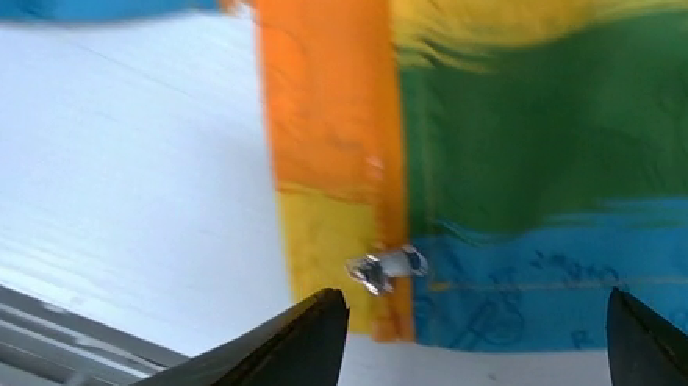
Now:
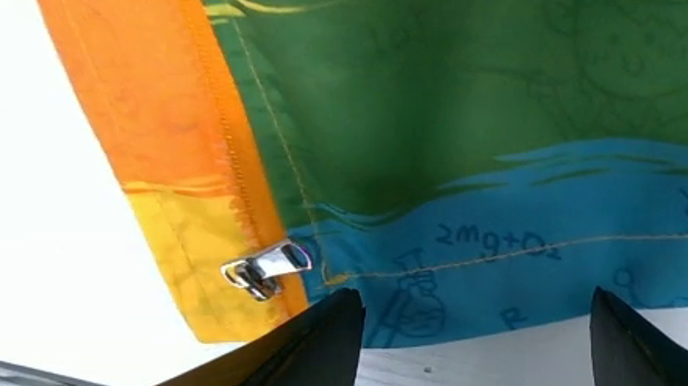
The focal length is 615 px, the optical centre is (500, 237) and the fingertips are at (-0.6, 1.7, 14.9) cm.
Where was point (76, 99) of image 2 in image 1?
[264, 111]
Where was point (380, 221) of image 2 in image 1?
[489, 240]
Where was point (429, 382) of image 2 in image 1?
out of view
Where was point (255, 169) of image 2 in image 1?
[398, 185]
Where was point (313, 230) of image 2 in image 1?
[430, 242]
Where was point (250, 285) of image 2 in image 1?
[368, 281]
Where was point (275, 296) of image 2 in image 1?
[386, 294]
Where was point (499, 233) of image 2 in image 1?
[583, 264]
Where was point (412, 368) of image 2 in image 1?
[480, 373]
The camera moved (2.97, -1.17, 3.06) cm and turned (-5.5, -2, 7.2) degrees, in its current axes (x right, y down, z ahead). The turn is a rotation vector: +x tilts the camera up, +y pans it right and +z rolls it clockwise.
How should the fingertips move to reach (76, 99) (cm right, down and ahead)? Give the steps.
Match in image 1: (264, 111)
Lens distortion: small
Without the rotation = (264, 111) rotated by (5.5, 2, -7.2) degrees = (266, 80)
Parallax in x = 266 - 76 = 190 px
Pixels from centre = 266 - 500 = -234 px
Depth = (focal length × move right - pixels from centre × move ahead) / parallax = (615 × 2.97 - (-234) × 3.06) / 190 = (1826.55 - (-716.04)) / 190 = 2542.59 / 190 = 13.4 cm
Right of the camera ≈ -9.4 cm
Down from the camera ≈ -3.1 cm
Offset = (right, down, depth) - fingertips = (-9.4, -3.1, 13.4) - (-0.6, 1.7, 14.9) = (-8.8, -4.8, -1.5) cm
Is that point where the fingertips would close? no
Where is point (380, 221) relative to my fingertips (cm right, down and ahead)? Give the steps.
Match in image 1: (489, 240)
Lens distortion: small
Without the rotation = (489, 240) rotated by (5.5, 2, -7.2) degrees = (507, 181)
Parallax in x = 507 - 380 = 127 px
Pixels from centre = 507 - 500 = 7 px
Depth = (focal length × move right - pixels from centre × move ahead) / parallax = (615 × 2.97 - 7 × 3.06) / 127 = (1826.55 - 21.42) / 127 = 1805.13 / 127 = 14.2 cm
Right of the camera = (x - centre x) × depth / focal length = (380 - 500) × 14.2 / 615 = -2.8 cm
Down from the camera = (y - centre y) × depth / focal length = (221 - 237) × 14.2 / 615 = -0.4 cm
Offset = (right, down, depth) - fingertips = (-2.8, -0.4, 14.2) - (-0.6, 1.7, 14.9) = (-2.2, -2.1, -0.7) cm
Is that point where the fingertips would close? maybe
